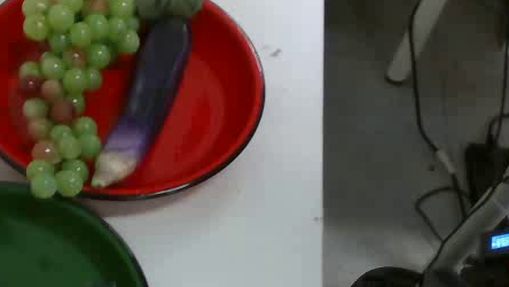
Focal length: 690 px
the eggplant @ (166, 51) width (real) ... 3.4 centimetres
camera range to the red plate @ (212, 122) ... 58.5 centimetres
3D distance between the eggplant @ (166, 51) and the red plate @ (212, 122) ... 7.0 centimetres
